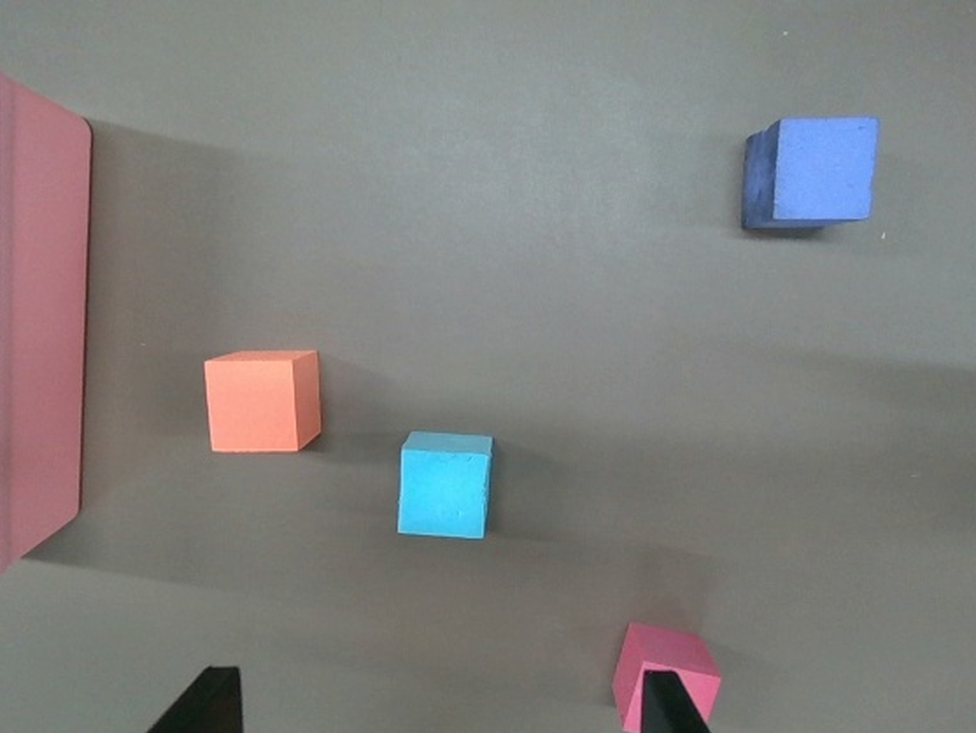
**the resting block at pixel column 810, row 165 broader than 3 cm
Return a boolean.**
True

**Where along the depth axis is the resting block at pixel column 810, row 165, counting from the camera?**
40.9 cm.

